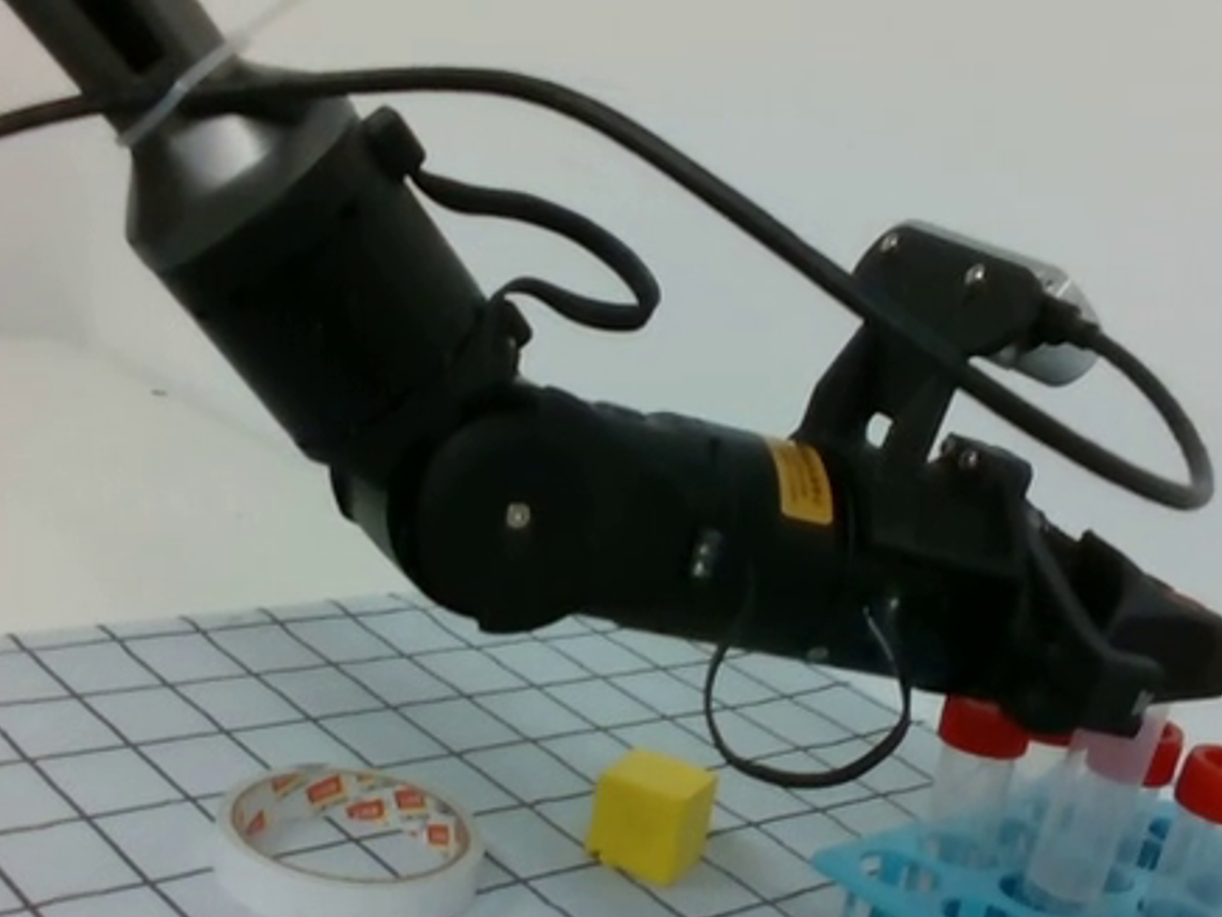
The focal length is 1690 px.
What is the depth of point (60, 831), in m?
0.58
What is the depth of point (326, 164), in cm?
38.3
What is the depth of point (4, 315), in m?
1.46
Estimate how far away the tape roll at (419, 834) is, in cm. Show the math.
Real span ≈ 8.8 cm
Edge pixels: (218, 839), (480, 865)
Span in the image = √((480 − 218)² + (865 − 839)²) = 263 px
Distance from the camera = focal length × real span ÷ span in the image = 1690 × 8.8 ÷ 263 = 56.5 cm
